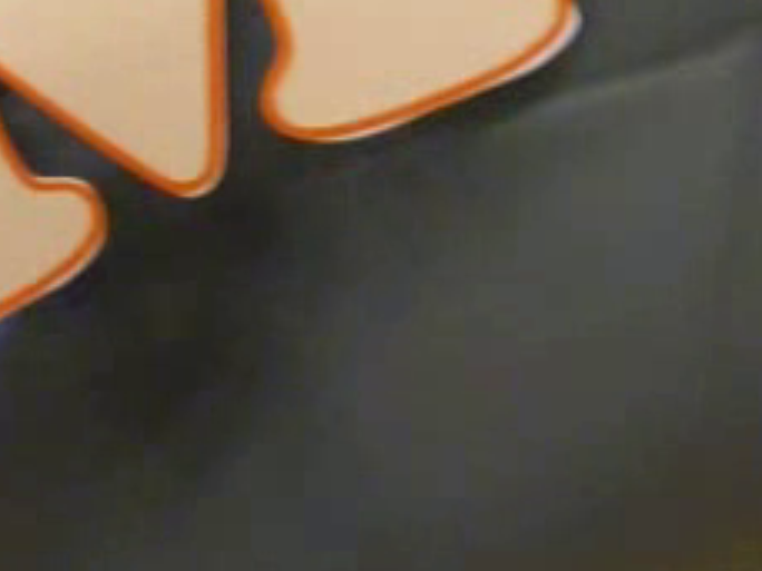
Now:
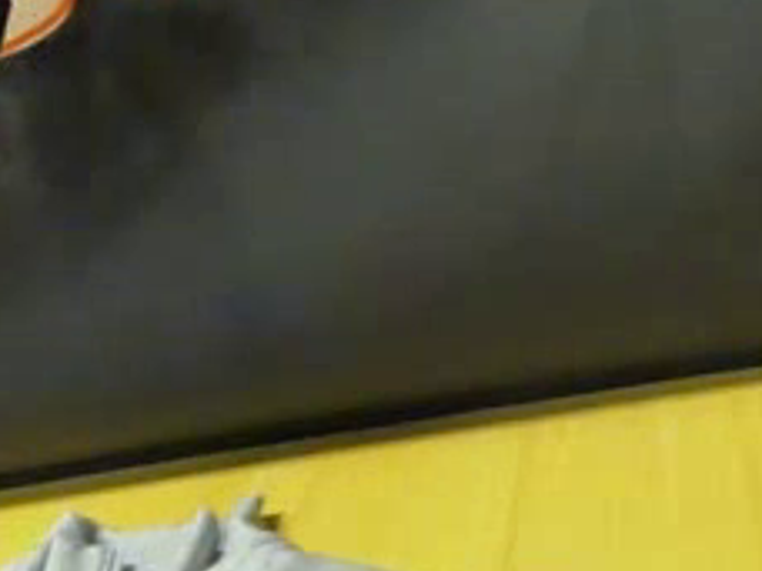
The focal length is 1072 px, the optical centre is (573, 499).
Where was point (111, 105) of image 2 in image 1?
[173, 334]
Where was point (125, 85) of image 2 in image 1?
[185, 309]
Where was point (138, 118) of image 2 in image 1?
[207, 347]
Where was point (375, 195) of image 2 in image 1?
[509, 410]
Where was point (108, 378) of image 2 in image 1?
out of view
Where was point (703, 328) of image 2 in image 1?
out of view
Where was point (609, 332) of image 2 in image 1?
out of view
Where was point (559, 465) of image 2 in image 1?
out of view
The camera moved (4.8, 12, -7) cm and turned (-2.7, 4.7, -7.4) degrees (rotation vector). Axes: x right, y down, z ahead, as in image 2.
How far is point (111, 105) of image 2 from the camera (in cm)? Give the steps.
Same point in image 1: (173, 334)
Lens distortion: too large to triangulate
Estimated depth ≈ 55.9 cm
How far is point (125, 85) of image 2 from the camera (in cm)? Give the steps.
Same point in image 1: (185, 309)
Lens distortion: too large to triangulate
Estimated depth ≈ 55.4 cm
